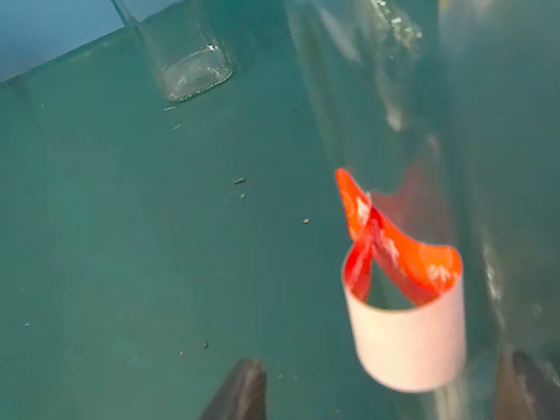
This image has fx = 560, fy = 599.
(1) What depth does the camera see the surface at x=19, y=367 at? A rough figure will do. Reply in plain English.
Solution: Depth: 338 mm.
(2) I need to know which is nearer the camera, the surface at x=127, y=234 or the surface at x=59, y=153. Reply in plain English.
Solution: Closer: the surface at x=127, y=234
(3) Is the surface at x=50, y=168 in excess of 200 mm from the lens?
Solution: Yes
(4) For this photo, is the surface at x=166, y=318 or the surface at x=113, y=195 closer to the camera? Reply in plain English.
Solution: The surface at x=166, y=318 sits closer.
